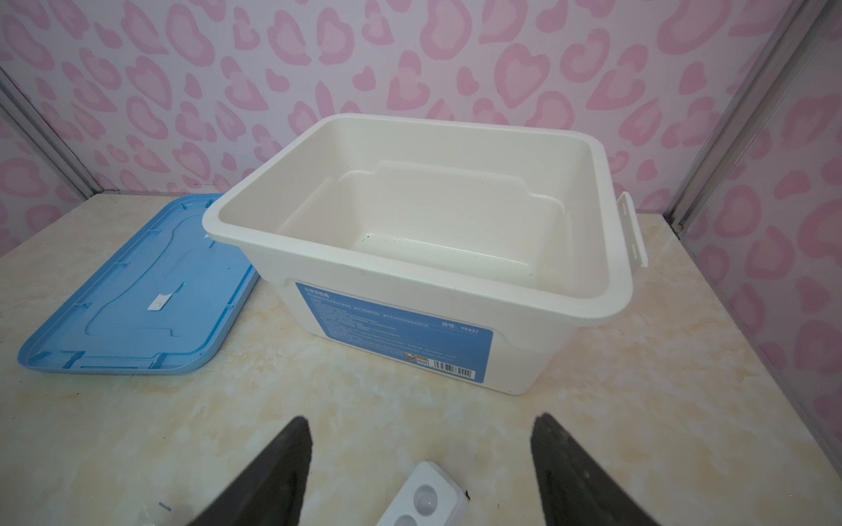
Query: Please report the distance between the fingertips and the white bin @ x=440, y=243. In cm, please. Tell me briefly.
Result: The white bin lies roughly 36.6 cm from the fingertips.
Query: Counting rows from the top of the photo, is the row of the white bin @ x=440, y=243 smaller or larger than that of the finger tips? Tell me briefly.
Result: The row number is smaller for the white bin @ x=440, y=243.
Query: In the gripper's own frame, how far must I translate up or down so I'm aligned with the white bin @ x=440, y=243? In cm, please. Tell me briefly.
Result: The gripper should go 9.1 cm down.
